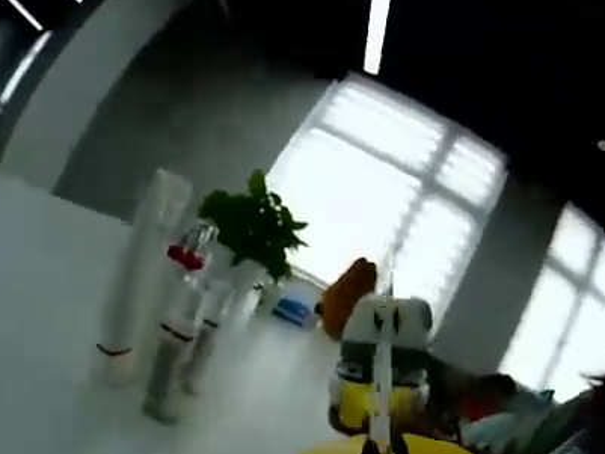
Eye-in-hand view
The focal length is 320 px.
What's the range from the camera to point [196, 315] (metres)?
Around 0.239 m.
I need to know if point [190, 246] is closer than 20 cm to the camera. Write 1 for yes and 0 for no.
0
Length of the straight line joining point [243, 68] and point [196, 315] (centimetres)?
Around 307.4 cm.
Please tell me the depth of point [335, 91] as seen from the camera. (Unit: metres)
Around 2.741 m.
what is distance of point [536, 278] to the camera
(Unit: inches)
Around 84.6 in.
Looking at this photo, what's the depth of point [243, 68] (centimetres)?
Around 280.7 cm.
